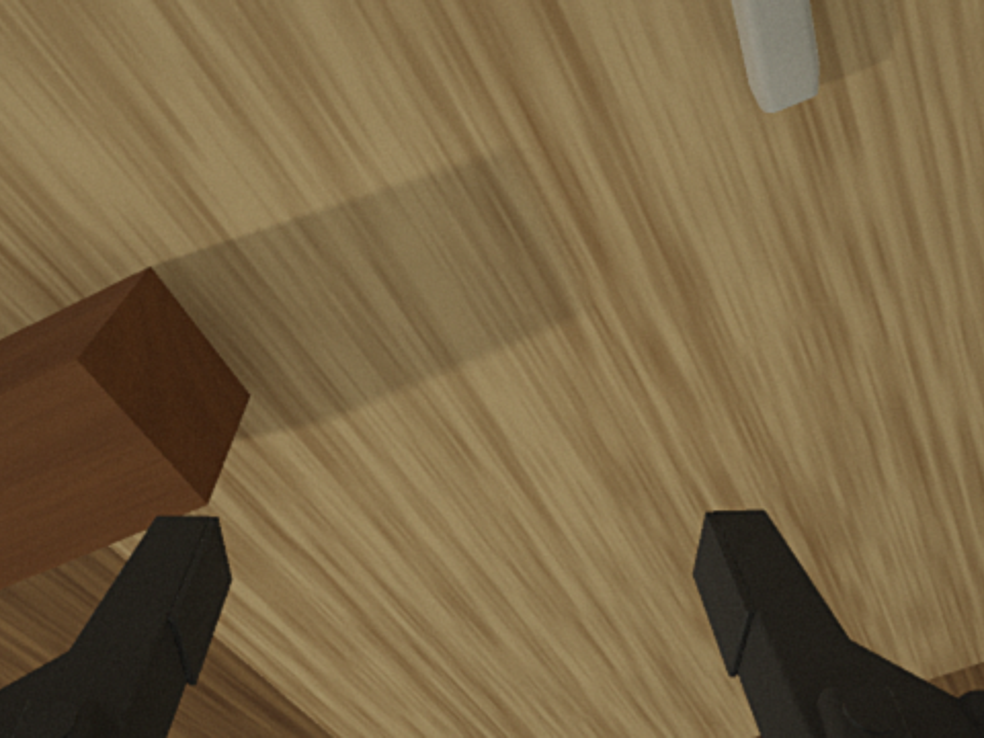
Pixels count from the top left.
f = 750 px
Input: Distance between end-effector fingertips and the plug? Report lengths in inches.
Output: 5.4
Input: How much must you move, and which ways, to put your fingers on the spot at pixel 575,93? Report lengths in inches.
Output: 1.1 to the right, 1.4 up, 4.6 forward
Input: How much should the claw move across and up or down to aim at the spot at pixel 982,201? Report lengths in inches.
Output: 5.5 to the right, 0.3 up
Input: Tell me the up/down offset of the spot at pixel 19,105 relative to the end effector's line of sight in the wrist image. Report lengths in inches.
Output: 1.4 up
Input: Does the ray from the fingers go within 2 inches of the block? (Y/N)
Output: N
Input: How far must I translate sideways so my jaws align with the spot at pixel 19,105? Report lengths in inches.
Output: 4.2 to the left
Input: What's the range from the camera to the block? Report lengths in inches.
Output: 6.9
Input: From this vantage point, how far off is the spot at pixel 982,201? Report lengths in inches.
Output: 8.0
